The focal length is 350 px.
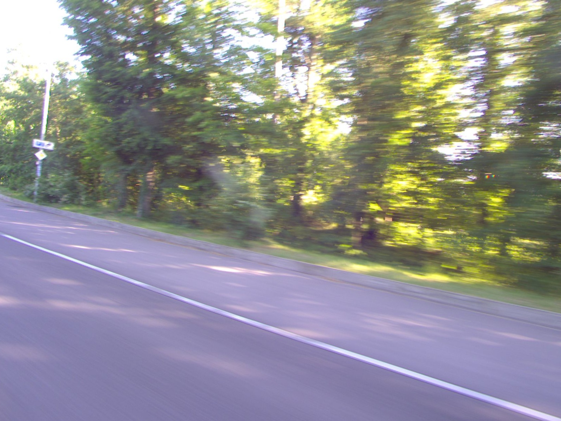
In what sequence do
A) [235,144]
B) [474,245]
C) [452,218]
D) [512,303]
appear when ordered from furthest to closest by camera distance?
[452,218] > [235,144] > [474,245] > [512,303]

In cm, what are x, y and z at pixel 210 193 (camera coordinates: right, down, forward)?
(-324, -75, 1640)

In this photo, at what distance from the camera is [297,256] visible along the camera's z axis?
11.1m

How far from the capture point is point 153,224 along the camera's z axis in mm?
17153

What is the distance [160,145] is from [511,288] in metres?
15.8

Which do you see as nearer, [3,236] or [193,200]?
[3,236]

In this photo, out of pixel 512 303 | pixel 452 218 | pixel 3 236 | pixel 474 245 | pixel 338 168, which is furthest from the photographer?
pixel 338 168

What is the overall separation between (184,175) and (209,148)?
2.13 meters

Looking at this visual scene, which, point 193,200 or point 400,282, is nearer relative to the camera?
point 400,282

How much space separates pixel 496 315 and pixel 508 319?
0.81 ft

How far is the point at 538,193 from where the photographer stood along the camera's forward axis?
7904 millimetres

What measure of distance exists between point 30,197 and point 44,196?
237cm

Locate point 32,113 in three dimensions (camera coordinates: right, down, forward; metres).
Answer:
(-19.18, -7.16, 28.09)

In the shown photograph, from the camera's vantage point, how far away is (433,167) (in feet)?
35.0

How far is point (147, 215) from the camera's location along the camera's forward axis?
59.8 ft

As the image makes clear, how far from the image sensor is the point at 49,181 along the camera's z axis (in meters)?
21.0

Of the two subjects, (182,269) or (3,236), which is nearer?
(182,269)

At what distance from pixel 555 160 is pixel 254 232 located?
8.67 m

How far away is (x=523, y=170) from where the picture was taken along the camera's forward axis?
7.58 m

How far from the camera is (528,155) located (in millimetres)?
7979

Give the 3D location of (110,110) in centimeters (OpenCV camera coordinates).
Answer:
(-838, -474, 1776)

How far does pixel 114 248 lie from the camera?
1053cm

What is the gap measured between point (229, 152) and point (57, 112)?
19.9 meters
